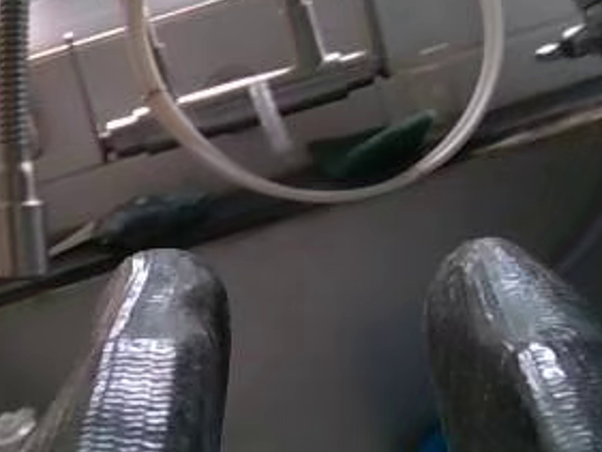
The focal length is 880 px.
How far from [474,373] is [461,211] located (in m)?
0.491

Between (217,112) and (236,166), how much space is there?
39 millimetres

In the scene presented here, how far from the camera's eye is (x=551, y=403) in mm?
67

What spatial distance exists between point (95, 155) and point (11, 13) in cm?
18.9

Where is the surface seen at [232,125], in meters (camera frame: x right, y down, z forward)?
(-0.043, -0.063, 0.536)

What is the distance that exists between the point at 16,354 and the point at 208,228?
0.148 metres

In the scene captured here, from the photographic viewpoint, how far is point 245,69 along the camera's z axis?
1.892 ft

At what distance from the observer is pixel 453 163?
21.75 inches

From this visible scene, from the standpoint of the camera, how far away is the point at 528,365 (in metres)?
0.071

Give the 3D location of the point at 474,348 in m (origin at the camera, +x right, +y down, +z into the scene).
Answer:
(0.016, 0.011, 0.080)

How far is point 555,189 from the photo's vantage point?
56.8cm

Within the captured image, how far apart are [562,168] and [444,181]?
7.9 centimetres

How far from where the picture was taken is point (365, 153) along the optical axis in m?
0.533

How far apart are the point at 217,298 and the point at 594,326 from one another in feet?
0.123

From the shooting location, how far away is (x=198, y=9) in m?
0.566

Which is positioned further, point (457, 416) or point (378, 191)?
point (378, 191)

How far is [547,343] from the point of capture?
2.86 inches

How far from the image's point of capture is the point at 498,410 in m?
0.074

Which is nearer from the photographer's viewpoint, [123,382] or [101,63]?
[123,382]

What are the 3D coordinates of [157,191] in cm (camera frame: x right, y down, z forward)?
(-9.5, -2.2, 56.2)

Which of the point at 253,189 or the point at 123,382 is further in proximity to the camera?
the point at 253,189
